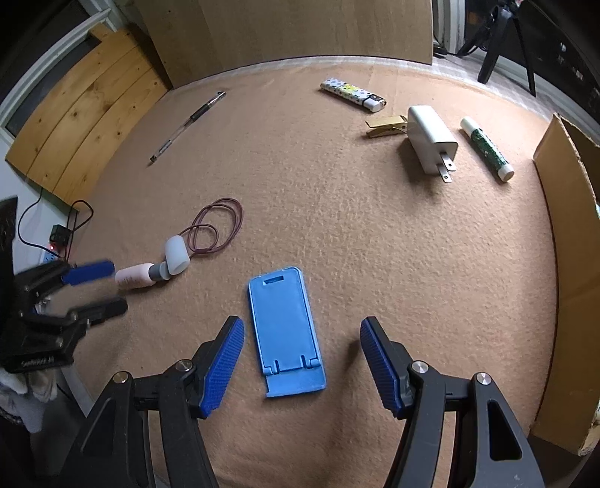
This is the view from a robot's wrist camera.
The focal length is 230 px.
Prompt: Tell me the distance from the viewpoint to the blue phone stand at column 285, row 327. In inches, please.
Response: ~5.3 inches

Prompt: Camera-wise, the bottle at column 135, row 276 or pixel column 213, row 370, which is closer?
Response: Pixel column 213, row 370

Prompt: quick q: the pen at column 187, row 124 under 7 inches from the cam?
Response: No

Prompt: depth from camera for pixel column 373, row 451
In inches, please.
Response: ~3.9 inches

Prompt: Find the depth of pixel column 318, row 381. In inches, please.
Response: ~4.7 inches

Prompt: Find the distance between the bottle at column 135, row 276 and the blue phone stand at column 285, row 327. In inches, please.
Response: ~5.7 inches

Prompt: From where the camera is, is pixel column 281, row 127 the more distant one compared to pixel column 287, row 347?
Response: Yes

Prompt: Tell me the distance between the pen at column 187, row 124 and pixel column 287, row 347. In inches, please.
Response: ~12.7 inches

